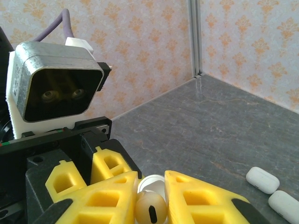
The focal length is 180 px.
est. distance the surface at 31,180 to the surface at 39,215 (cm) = 1.9
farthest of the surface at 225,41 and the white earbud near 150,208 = surface at 225,41
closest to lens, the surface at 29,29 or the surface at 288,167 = surface at 288,167
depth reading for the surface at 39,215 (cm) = 9.4
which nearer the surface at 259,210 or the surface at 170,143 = surface at 259,210
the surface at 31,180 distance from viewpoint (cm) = 9.9
